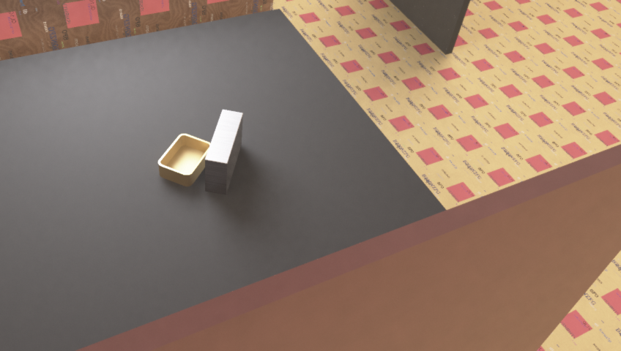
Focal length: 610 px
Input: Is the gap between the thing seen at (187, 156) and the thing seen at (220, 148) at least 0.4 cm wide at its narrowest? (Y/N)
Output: Y
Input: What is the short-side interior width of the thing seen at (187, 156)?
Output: 6.0 cm
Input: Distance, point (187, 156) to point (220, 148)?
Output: 11.5 cm
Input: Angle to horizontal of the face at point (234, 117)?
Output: 0 degrees
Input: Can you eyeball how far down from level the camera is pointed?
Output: 47 degrees
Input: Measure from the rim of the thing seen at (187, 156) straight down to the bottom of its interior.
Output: 2.8 cm
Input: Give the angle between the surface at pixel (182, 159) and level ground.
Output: 0 degrees
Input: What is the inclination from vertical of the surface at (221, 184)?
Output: 0 degrees
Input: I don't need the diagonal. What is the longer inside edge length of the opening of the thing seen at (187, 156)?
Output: 8.6 cm
